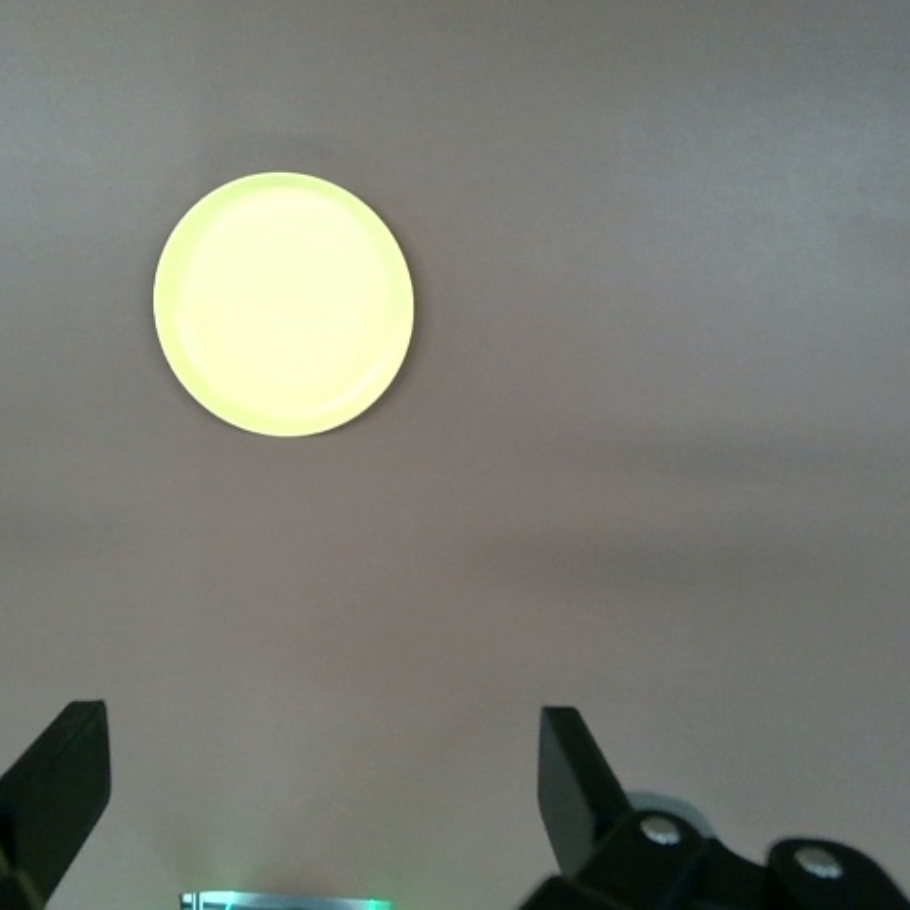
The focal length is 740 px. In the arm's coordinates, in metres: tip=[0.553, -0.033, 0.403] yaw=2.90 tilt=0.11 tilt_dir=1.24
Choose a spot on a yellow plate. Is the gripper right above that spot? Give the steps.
Yellow plate: pixel (285, 292)
Where the gripper would land: (365, 415)
Offset right in the image ≈ -0.057 m
Offset up in the image ≈ 0.092 m
Image right, in the arm's axes = (cos(yaw), sin(yaw)) = (cos(2.90), sin(2.90)) = (-0.971, 0.239)
Image up, in the arm's axes = (-sin(yaw), cos(yaw)) = (-0.239, -0.971)
Move = offset right × image right + offset up × image up = -0.057 × (-0.971, 0.239) + 0.092 × (-0.239, -0.971) = (0.033, -0.103) m
Target = tip + move = (0.553, -0.033) + (0.033, -0.103) = (0.586, -0.136) m
Distance to move = √(0.033² + (-0.103)²) = 0.108 m
Lined up (within 0.02 m)? 0.108 ≥ 0.02, so no
